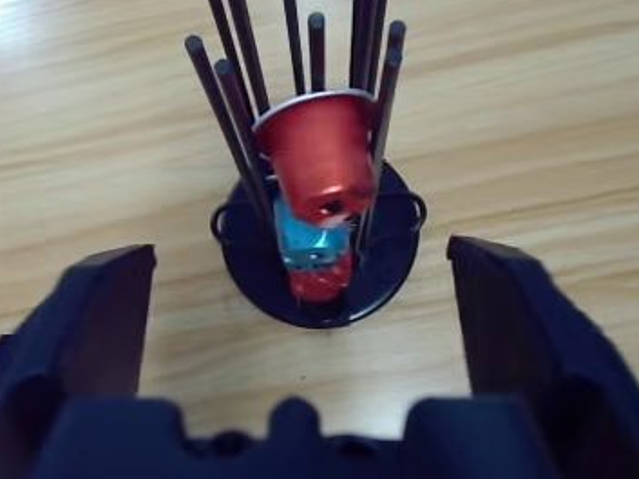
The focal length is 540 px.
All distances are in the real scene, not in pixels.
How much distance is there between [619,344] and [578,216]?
2.85 inches

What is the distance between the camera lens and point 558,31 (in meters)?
0.336

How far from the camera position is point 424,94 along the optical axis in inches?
12.87

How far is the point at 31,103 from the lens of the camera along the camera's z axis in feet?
1.079

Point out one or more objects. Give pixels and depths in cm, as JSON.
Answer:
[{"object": "black capsule rack", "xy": [377, 282], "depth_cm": 29.0}]

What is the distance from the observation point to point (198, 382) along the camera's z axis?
0.284 meters

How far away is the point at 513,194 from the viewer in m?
0.310

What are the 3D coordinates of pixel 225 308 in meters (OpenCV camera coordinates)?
(-0.052, 0.038, 0.294)

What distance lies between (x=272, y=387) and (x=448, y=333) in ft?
0.323

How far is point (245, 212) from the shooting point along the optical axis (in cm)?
29.9

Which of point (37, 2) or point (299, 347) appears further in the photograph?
point (37, 2)

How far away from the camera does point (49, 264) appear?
302 mm

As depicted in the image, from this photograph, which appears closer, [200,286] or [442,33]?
[200,286]

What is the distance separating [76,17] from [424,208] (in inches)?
9.85

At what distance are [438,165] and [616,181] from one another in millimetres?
98

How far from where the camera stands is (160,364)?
28.6 centimetres

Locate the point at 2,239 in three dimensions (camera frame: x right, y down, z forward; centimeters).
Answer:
(-18.5, 0.0, 30.6)

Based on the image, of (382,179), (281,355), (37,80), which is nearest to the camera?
(281,355)
